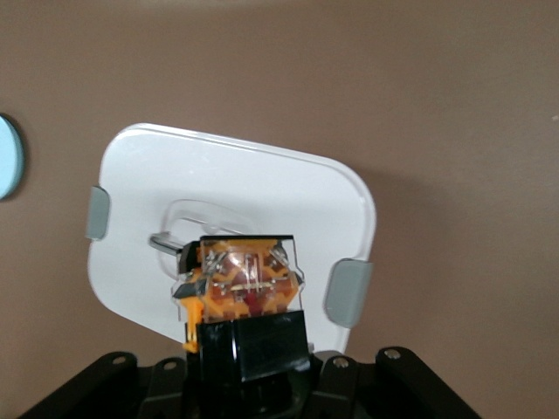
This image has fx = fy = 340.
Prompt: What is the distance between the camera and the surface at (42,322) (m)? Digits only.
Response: 0.676

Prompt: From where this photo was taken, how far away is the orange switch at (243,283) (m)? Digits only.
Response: 0.113

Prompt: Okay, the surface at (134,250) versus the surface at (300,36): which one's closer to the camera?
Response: surface at (134,250)

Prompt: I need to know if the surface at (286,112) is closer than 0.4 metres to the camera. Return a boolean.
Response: False

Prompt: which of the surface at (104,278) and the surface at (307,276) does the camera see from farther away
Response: surface at (104,278)

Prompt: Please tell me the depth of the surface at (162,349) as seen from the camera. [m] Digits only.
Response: 0.583

